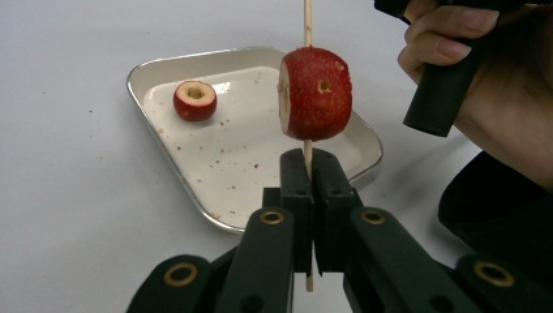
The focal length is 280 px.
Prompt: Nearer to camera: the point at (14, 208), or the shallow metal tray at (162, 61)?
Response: The point at (14, 208), I think.

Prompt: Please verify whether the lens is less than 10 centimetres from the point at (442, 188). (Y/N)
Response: N.

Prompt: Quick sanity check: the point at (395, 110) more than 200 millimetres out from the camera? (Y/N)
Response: Y.

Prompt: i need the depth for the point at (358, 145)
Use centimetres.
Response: It's roughly 23.2 centimetres from the lens.

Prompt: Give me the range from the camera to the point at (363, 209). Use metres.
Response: It's about 0.072 metres away.

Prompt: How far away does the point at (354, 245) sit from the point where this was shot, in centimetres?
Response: About 6.8 centimetres.

